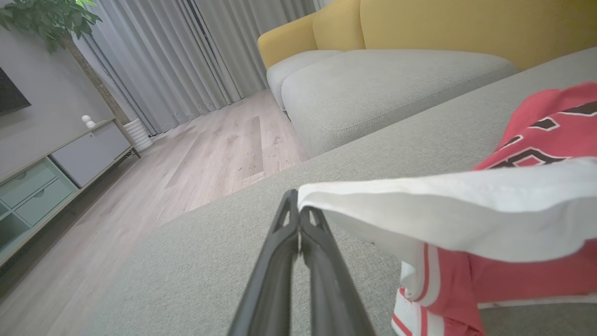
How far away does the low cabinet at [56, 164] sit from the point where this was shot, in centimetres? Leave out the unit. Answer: 157.1
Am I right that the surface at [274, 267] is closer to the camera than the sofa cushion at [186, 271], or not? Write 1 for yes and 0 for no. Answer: 1
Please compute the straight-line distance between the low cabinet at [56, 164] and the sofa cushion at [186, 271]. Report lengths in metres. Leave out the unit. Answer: 2.092
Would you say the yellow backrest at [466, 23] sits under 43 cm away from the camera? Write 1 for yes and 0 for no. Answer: 0
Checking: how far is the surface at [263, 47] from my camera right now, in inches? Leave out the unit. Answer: 96.0
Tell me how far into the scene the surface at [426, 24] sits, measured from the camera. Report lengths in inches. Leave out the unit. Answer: 33.8
